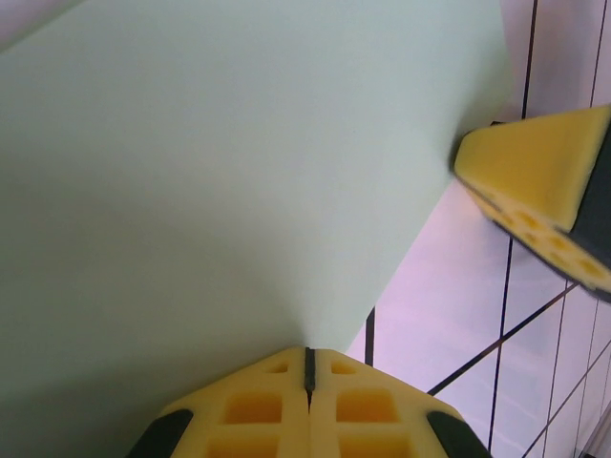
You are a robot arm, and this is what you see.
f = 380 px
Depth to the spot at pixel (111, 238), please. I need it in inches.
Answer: ~2.5 inches
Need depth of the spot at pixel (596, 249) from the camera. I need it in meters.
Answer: ~0.101 meters
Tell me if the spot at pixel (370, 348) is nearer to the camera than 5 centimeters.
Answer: no
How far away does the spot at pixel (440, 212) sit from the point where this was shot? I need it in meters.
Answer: ~0.129 meters
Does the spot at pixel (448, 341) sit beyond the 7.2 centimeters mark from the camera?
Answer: yes
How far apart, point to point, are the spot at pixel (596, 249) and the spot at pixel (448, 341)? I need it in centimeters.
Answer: ~6.4 centimeters
